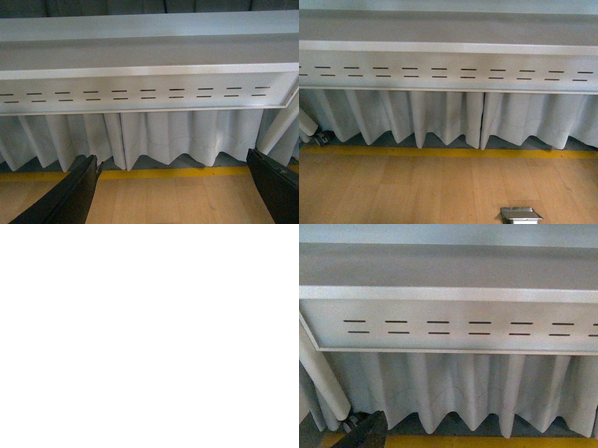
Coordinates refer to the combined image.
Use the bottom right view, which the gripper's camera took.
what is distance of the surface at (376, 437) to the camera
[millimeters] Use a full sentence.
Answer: The distance from the camera to the surface at (376, 437) is 89mm.
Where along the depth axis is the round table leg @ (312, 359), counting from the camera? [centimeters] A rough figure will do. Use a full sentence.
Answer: The camera is separated from the round table leg @ (312, 359) by 57cm.
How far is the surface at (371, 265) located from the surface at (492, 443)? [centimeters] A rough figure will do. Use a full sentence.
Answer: Going straight from the surface at (371, 265) to the surface at (492, 443) covers 60cm.
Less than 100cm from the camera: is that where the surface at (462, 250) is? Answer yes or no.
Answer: yes
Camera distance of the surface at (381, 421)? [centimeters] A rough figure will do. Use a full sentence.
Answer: Measured from the camera, the surface at (381, 421) is 9cm away.
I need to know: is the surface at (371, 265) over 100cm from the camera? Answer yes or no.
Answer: no
